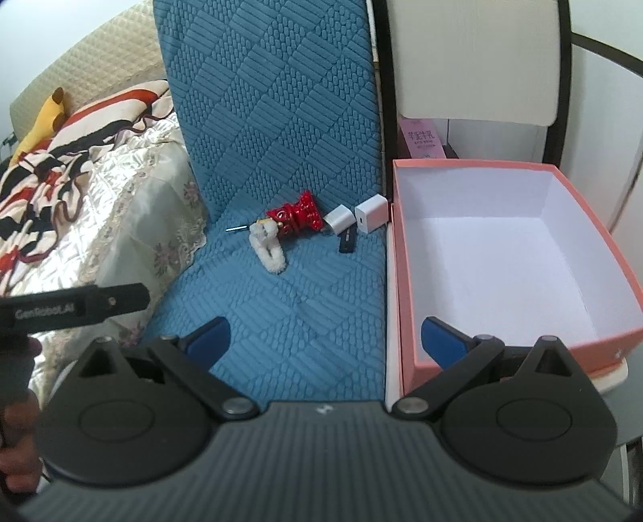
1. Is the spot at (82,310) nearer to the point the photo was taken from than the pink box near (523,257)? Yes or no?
Yes.
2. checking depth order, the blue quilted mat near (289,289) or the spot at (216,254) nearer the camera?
The nearer one is the blue quilted mat near (289,289).
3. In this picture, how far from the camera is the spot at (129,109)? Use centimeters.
Around 76.6 cm.
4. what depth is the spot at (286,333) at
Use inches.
It's roughly 15.9 in from the lens.
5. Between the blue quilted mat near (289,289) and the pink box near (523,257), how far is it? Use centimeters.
That's roughly 38.6 cm.
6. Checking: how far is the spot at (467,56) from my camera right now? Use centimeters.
Around 32.2 cm.
